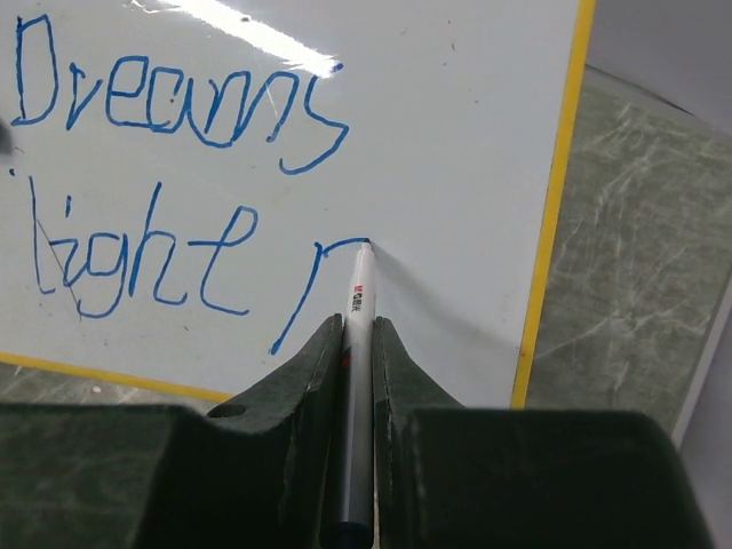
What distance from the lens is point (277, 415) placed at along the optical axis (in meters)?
0.07

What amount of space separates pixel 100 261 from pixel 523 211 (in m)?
0.21

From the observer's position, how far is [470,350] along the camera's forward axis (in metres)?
0.20

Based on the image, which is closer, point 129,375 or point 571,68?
point 571,68

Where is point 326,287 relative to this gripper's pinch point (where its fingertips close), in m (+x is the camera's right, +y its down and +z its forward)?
(-0.017, -0.011, 0.058)

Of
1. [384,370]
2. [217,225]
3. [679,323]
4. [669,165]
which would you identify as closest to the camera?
[384,370]

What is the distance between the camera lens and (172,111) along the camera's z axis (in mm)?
205

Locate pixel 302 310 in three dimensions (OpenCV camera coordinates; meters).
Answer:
(-0.034, 0.018, 0.212)

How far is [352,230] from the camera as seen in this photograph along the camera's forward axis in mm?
200

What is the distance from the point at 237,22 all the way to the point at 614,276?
43.4 cm

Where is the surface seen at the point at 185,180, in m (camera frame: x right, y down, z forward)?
(-0.089, -0.043, 0.210)

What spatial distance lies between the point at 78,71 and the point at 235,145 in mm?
86

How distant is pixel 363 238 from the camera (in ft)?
0.66

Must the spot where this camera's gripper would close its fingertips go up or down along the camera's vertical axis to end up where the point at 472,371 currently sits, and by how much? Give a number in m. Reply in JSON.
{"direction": "down", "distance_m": 0.026}

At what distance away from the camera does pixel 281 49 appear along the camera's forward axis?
0.622 feet

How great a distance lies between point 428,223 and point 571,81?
7.8 centimetres

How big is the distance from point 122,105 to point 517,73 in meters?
0.18

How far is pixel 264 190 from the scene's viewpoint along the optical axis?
204mm

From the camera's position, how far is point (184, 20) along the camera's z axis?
0.20 metres

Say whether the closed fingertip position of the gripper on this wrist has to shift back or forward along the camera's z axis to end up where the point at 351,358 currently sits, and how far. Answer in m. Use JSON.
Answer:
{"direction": "back", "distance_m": 0.027}

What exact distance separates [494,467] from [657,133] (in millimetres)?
603

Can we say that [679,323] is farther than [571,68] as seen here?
Yes

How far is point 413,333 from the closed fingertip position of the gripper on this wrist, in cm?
6.1

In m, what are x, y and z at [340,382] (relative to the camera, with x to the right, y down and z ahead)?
(-0.009, 0.028, 0.113)

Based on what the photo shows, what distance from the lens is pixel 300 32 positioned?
0.613ft

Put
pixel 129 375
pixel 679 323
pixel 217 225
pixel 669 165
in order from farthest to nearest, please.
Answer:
1. pixel 669 165
2. pixel 679 323
3. pixel 129 375
4. pixel 217 225

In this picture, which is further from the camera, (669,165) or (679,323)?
(669,165)
